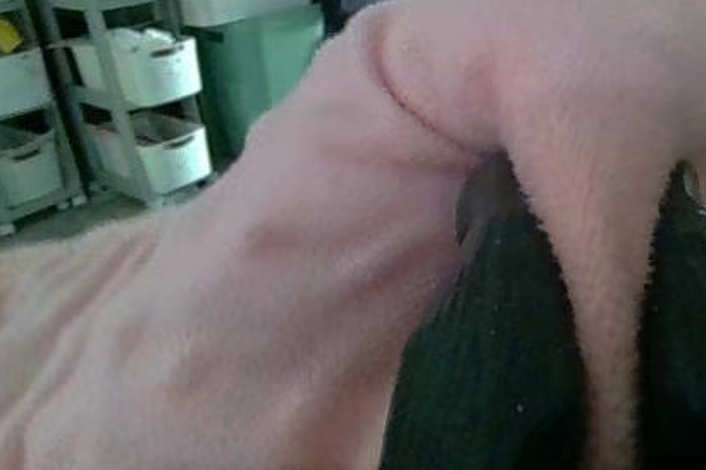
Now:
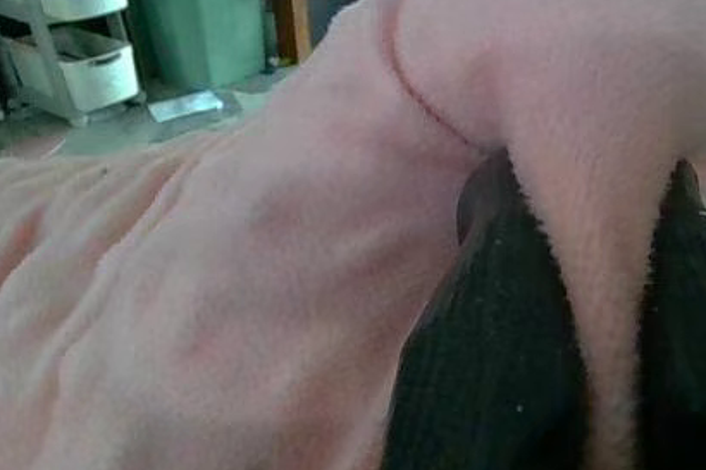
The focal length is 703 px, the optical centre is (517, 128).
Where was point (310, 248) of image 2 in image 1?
moved
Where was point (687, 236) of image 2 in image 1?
on the gripper
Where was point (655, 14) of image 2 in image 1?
moved
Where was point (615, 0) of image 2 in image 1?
moved
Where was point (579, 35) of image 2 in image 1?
moved
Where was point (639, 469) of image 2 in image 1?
on the gripper
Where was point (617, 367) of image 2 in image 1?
on the gripper
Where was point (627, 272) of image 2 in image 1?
on the gripper
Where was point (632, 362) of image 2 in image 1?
on the gripper
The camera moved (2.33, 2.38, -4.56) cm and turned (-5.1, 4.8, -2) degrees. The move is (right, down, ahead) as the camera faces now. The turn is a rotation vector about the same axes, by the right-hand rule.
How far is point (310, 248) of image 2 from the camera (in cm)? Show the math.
Match in image 1: it moved, so can't triangulate
Estimated depth ≈ 9.7 cm
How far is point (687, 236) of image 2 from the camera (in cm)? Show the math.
Match in image 1: it moves with the camera, so can't triangulate
Estimated depth ≈ 6.5 cm
